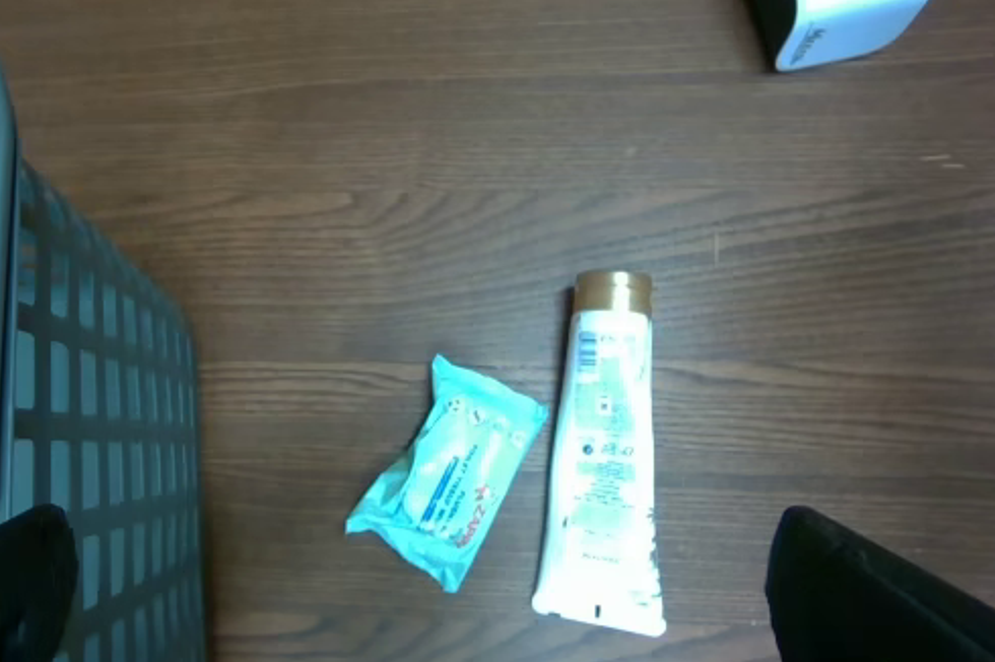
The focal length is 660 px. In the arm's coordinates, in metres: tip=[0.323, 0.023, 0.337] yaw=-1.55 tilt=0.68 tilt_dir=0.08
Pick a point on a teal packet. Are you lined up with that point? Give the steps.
Teal packet: pixel (429, 504)
Spot straight below the gripper: (431, 481)
Gap right in the image ≈ -0.001 m
Gap up in the image ≈ -0.014 m
Image right, in the arm's axes = (cos(yaw), sin(yaw)) = (cos(-1.55), sin(-1.55)) = (0.021, -1.000)
Image up, in the arm's axes = (-sin(yaw), cos(yaw)) = (1.000, 0.021)
Move = gap right × image right + gap up × image up = -0.001 × (0.021, -1.000) + (-0.014) × (1.000, 0.021) = (-0.014, 0.001) m
New position = tip + move = (0.323, 0.023) + (-0.014, 0.001) = (0.309, 0.024) m
Length of the move = √((-0.014)² + 0.001²) = 0.014 m
Lined up (within 0.02 m)? 0.014 < 0.02, so yes
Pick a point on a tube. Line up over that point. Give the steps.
Tube: pixel (600, 575)
Spot straight below the gripper: (431, 481)
Gap right in the image ≈ 0.099 m
Gap up in the image ≈ -0.052 m
Image right, in the arm's axes = (cos(yaw), sin(yaw)) = (cos(-1.55), sin(-1.55)) = (0.021, -1.000)
Image up, in the arm's axes = (-sin(yaw), cos(yaw)) = (1.000, 0.021)
Move = gap right × image right + gap up × image up = 0.099 × (0.021, -1.000) + (-0.052) × (1.000, 0.021) = (-0.050, -0.100) m
New position = tip + move = (0.323, 0.023) + (-0.050, -0.100) = (0.273, -0.077) m
Length of the move = √((-0.050)² + (-0.100)²) = 0.112 m
Already lined up (within 0.02 m)? 0.112 ≥ 0.02, so no
